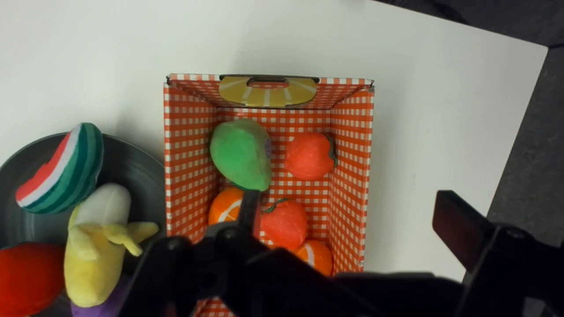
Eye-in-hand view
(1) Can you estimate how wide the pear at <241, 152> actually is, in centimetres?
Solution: Roughly 6.2 centimetres.
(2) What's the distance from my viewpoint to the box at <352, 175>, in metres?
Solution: About 0.308 metres from the camera.
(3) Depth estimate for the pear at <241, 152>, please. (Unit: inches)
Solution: 12.6 inches from the camera.
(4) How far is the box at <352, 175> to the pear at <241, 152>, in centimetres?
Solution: Looks like 11.1 centimetres.
